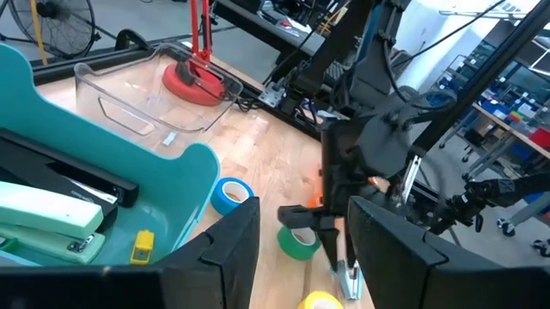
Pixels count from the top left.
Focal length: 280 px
**Question:** Hey, the gripper's getting a bit close to the black stapler near (37, 166) — which way should it scoot sideways to back off?
**Answer:** Right.

**Question:** Assuming the fingertips can cover 6 inches in a straight line, is the green-and-white stapler near (52, 221) close enough for them to reach? True or false?
**Answer:** False.

**Question:** Would a person carrying the black stapler near (37, 166) over to the green tape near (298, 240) have to move it toward the right or the left side of the photo?
**Answer:** Right.

**Question:** to bring the green-and-white stapler near (52, 221) to the green tape, closer to camera or farther from camera?
**Answer:** Farther.

**Question:** As seen in the frame, should the black stapler near (37, 166) be carried up or down to reach the green tape?
**Answer:** Down.

**Question:** Would a 3 inches forward shift leave the gripper's fingertips beyond the black stapler near (37, 166)? True or false?
**Answer:** False.

